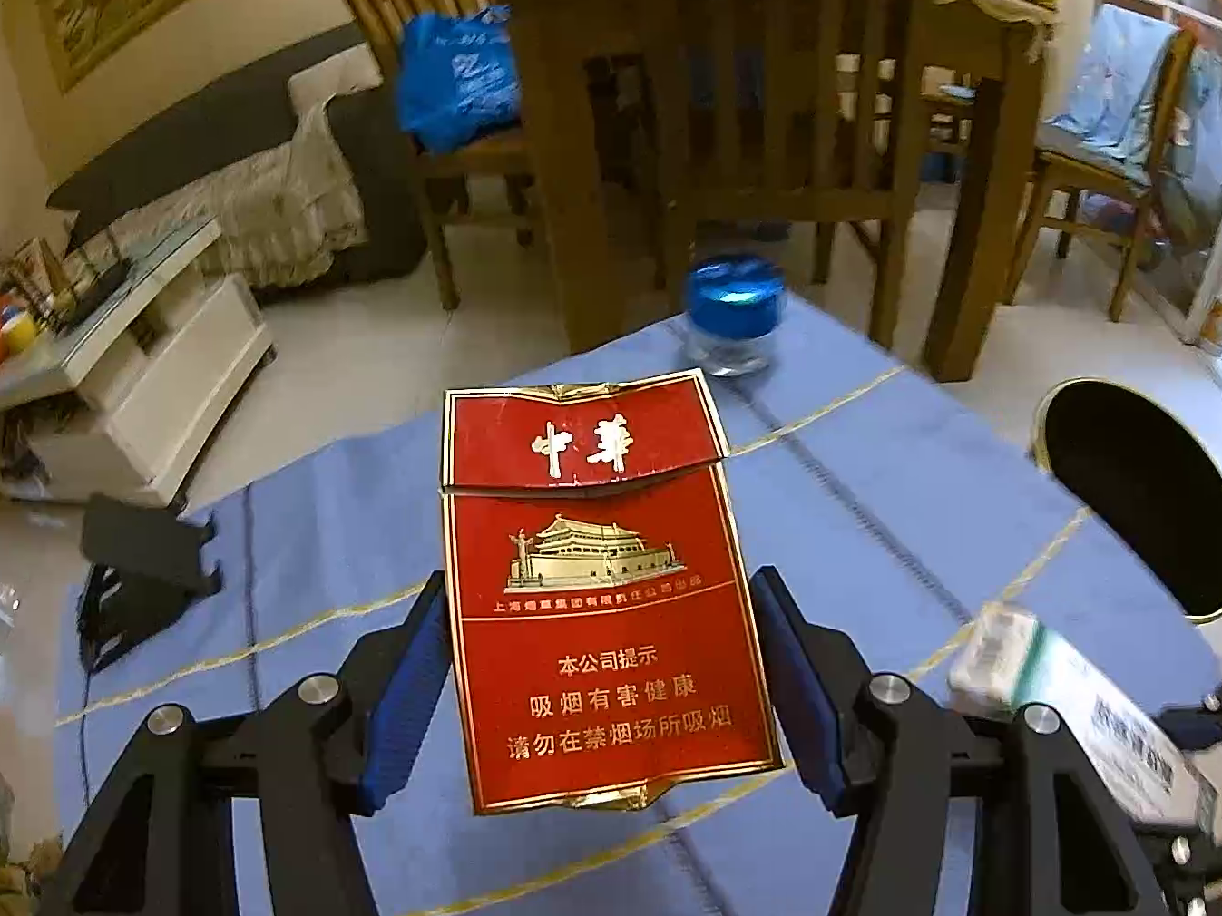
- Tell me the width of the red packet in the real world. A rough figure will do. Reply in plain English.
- Best guess: 6 cm.
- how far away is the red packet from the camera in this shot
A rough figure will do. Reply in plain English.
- 10 cm, roughly.
